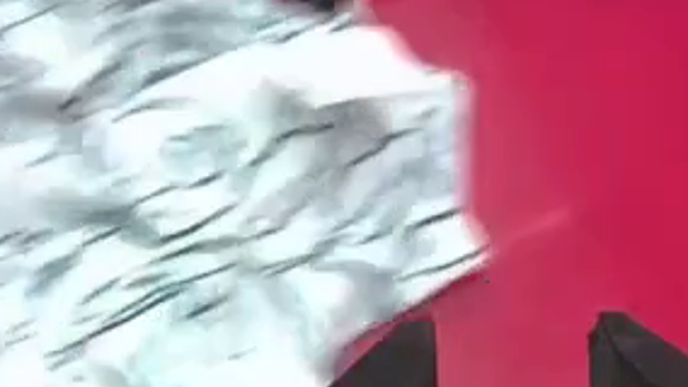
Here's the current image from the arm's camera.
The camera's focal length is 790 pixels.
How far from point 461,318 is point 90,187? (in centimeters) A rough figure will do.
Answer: Just about 11 cm.
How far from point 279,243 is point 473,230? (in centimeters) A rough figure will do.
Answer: Just about 6 cm.
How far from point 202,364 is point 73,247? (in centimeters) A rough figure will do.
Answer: Just about 5 cm.
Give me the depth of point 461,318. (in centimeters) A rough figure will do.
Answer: The camera is 24 cm from point 461,318.
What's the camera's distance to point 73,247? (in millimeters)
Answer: Approximately 219 mm.
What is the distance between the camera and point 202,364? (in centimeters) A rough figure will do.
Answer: Depth: 21 cm.
